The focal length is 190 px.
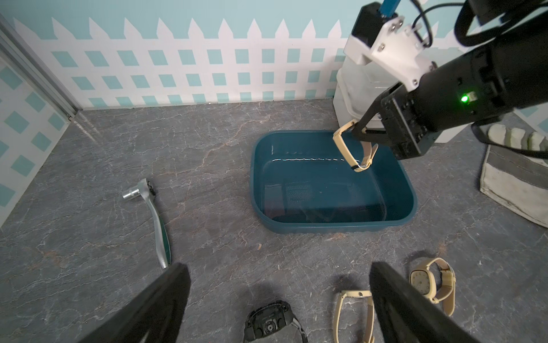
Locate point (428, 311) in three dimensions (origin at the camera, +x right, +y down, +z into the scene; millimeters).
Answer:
(51, 46, 65)

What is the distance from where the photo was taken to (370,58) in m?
0.207

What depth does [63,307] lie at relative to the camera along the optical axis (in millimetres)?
242

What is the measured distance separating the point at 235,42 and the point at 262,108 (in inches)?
5.65

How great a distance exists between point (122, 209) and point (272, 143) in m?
0.272

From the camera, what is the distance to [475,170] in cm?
40.1

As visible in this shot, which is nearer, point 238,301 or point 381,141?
point 381,141

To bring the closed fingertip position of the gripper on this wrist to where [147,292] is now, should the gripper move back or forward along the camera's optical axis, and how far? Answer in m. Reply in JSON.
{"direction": "back", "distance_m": 0.023}

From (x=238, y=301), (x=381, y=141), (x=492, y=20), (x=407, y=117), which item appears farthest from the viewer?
(x=238, y=301)

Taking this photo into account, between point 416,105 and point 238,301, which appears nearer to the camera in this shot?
point 416,105

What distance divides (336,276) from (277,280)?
8.5cm

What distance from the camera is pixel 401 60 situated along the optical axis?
0.195 meters

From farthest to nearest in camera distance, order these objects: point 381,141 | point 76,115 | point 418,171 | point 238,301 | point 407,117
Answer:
point 76,115 → point 418,171 → point 238,301 → point 381,141 → point 407,117

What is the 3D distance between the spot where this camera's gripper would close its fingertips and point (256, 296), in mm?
202

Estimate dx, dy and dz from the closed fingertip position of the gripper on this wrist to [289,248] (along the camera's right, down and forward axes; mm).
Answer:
(20, 68, 200)

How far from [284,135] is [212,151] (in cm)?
15.7

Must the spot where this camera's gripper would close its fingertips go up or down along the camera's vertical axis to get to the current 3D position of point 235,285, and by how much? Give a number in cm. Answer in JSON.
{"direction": "down", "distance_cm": 10.4}

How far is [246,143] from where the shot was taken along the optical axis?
41.1 centimetres

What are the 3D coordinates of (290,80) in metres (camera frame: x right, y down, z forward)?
(0.037, -0.209, 0.504)

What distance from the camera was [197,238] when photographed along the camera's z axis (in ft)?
0.972

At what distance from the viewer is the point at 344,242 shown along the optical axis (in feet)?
1.001

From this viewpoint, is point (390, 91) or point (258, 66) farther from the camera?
point (258, 66)

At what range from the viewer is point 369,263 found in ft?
0.952

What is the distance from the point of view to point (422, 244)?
310mm

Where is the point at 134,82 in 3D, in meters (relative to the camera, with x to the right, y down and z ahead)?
(-0.335, -0.183, 0.451)

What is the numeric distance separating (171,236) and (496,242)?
0.529 metres

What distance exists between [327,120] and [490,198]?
1.123ft
